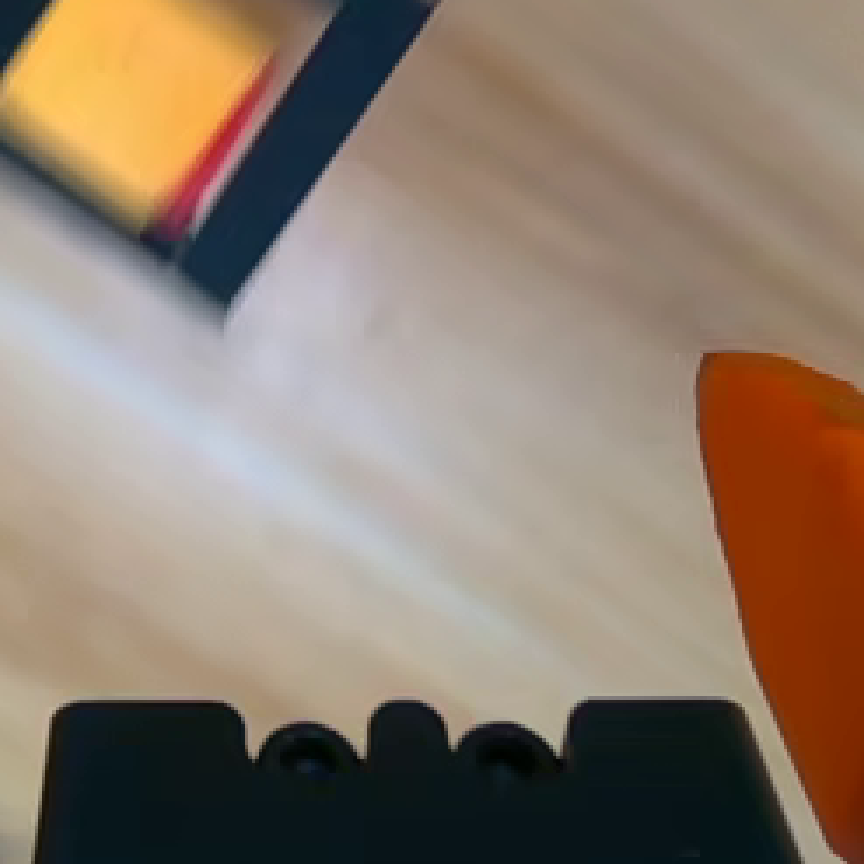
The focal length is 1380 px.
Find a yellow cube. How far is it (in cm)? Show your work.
Pixel: (131, 78)
Opposite edges: (42, 21), (218, 142)
Size in the image = √((218 - 42)² + (142 - 21)²) = 214 px
True size ≈ 4.3 cm
Distance from the camera = focal length · true size / size in the image = 1380 · 4.3 / 214 = 27.7 cm
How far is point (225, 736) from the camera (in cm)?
8.1
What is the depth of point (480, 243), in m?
0.355
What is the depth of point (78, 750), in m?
0.080
